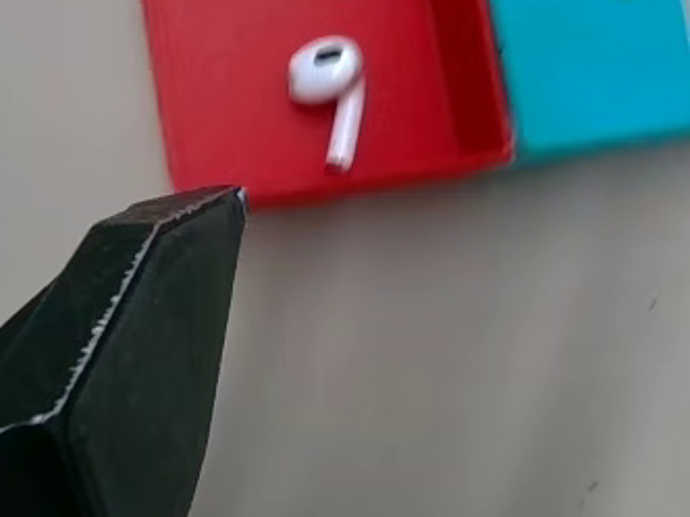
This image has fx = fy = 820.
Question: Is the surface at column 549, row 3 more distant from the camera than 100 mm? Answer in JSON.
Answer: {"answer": true}

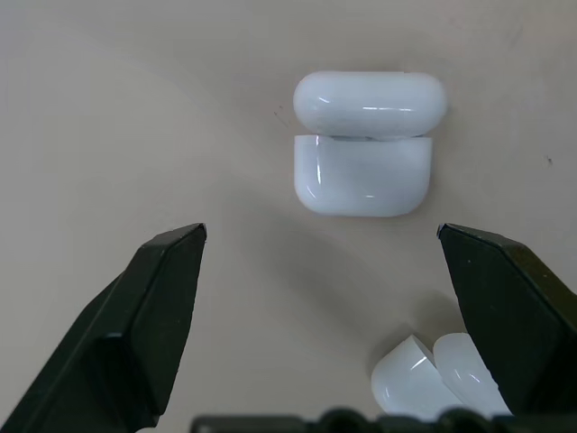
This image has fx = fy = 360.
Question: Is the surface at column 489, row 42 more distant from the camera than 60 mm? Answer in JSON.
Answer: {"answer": true}

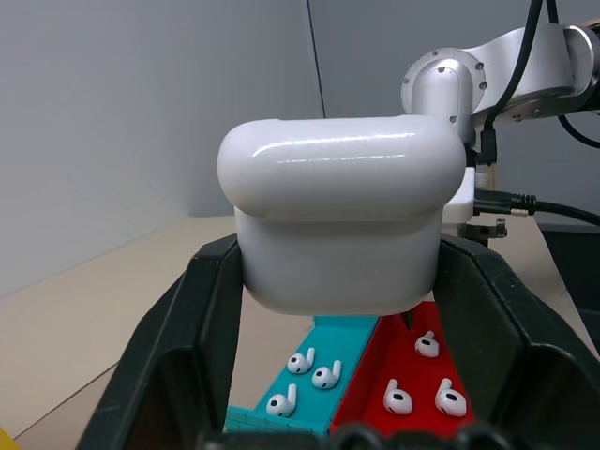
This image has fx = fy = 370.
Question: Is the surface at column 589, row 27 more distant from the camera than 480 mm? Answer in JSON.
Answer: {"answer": false}

